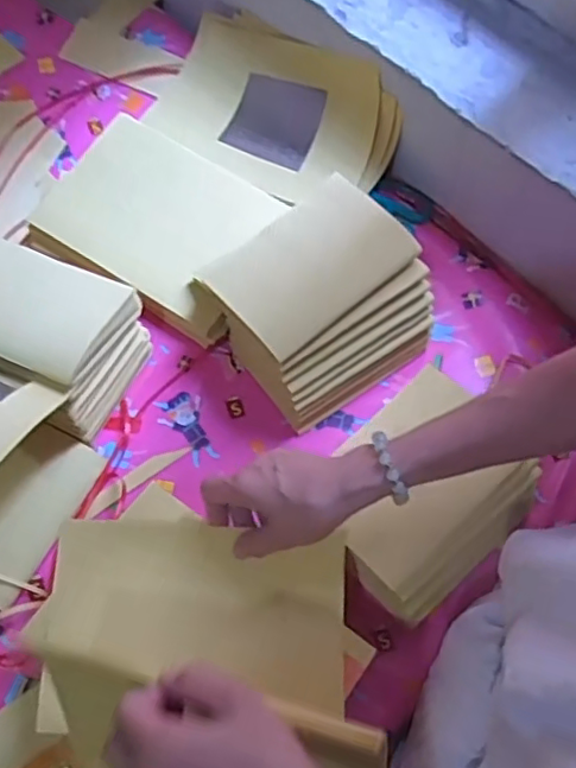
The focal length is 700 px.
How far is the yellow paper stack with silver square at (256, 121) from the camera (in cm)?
73.1
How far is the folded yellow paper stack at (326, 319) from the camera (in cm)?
64.7
